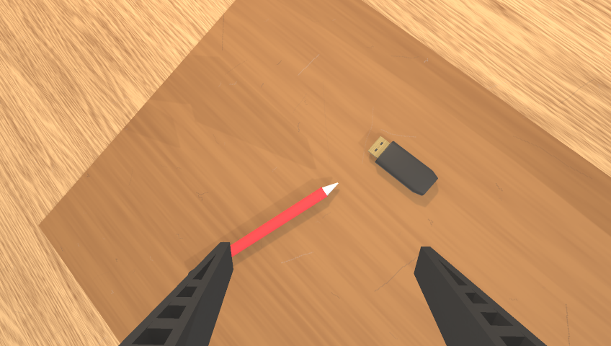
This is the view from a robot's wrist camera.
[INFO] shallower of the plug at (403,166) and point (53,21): The plug at (403,166)
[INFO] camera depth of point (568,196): 0.157 meters
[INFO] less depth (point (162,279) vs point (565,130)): Point (565,130)
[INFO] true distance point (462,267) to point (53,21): 0.447 meters
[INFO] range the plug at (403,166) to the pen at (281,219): 0.096 meters
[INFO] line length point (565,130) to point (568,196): 0.045 meters
